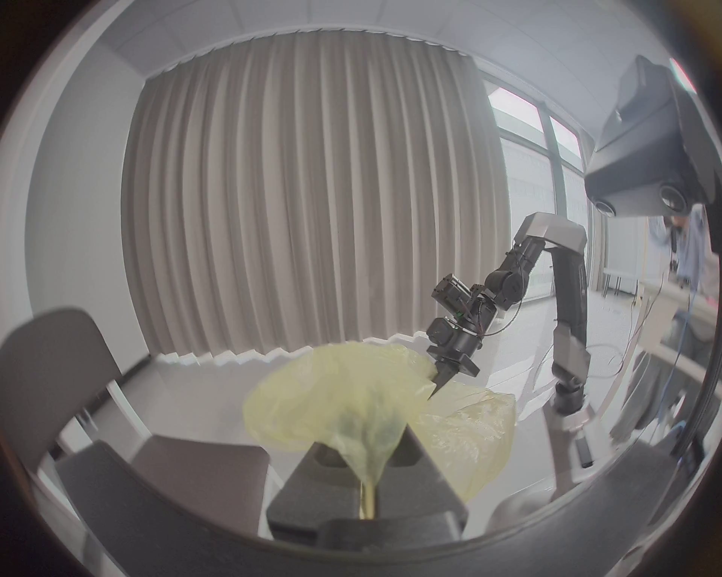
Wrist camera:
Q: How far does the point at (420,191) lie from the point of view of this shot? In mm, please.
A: 1212 mm
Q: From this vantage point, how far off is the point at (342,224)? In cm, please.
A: 118 cm
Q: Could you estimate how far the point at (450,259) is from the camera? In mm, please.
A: 1371 mm
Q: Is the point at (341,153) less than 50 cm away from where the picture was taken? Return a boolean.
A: false
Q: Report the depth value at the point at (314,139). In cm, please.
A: 99 cm
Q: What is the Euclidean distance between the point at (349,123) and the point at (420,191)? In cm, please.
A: 65 cm
